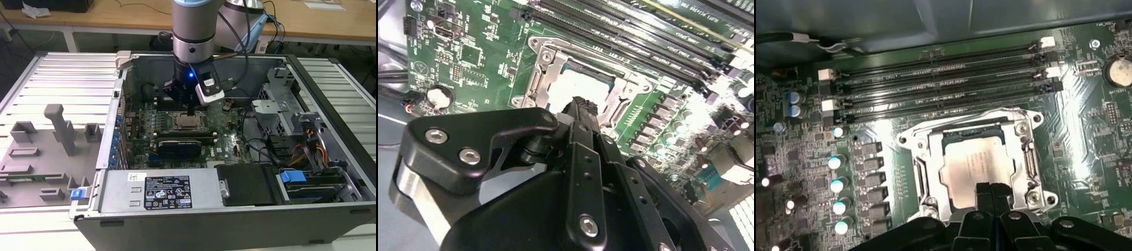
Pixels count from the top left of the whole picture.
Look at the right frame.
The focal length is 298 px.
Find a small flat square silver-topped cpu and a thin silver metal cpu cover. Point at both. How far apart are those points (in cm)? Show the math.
Small flat square silver-topped cpu: at (975, 168), depth ~ 19.6 cm
Thin silver metal cpu cover: at (1025, 162), depth ~ 19.9 cm
Offset across the image ~ 3.3 cm
Depth offset = 19.9 - 19.6 = 0.3 cm
Straight-line distance = sqrt(offset across the image**2 + depth offset**2) = sqrt(3.3**2 + 0.3**2) = 3.3 cm
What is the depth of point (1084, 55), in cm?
21.6
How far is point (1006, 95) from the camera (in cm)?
20.9
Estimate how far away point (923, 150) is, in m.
0.200
